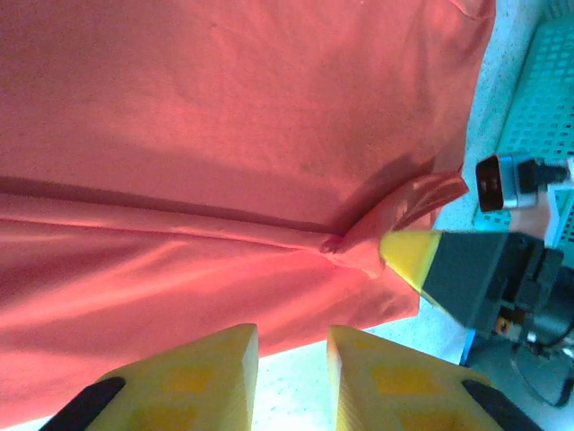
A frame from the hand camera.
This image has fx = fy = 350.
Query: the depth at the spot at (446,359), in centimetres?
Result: 58.2 cm
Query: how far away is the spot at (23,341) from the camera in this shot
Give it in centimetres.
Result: 15.7 cm
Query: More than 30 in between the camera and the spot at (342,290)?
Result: nope
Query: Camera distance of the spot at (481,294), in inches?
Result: 7.7 in
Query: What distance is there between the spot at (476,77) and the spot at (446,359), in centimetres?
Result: 44.7 cm
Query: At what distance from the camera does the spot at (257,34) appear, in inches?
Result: 7.6 in
